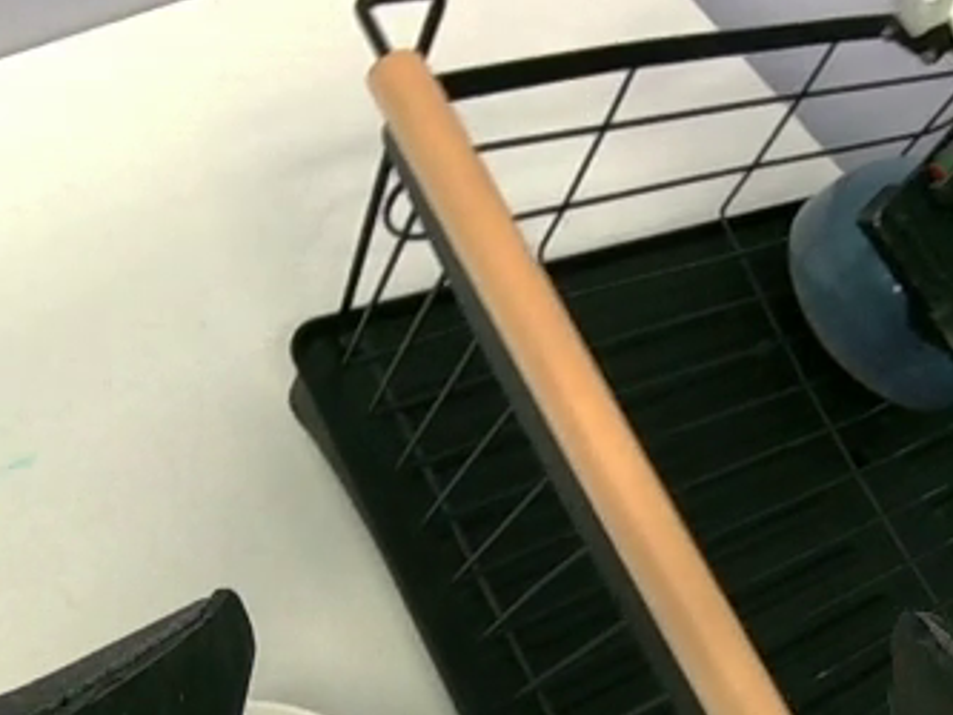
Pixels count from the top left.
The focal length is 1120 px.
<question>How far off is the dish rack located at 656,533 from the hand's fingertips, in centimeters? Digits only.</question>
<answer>13.9</answer>
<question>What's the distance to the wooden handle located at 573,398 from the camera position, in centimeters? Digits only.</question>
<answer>29.5</answer>
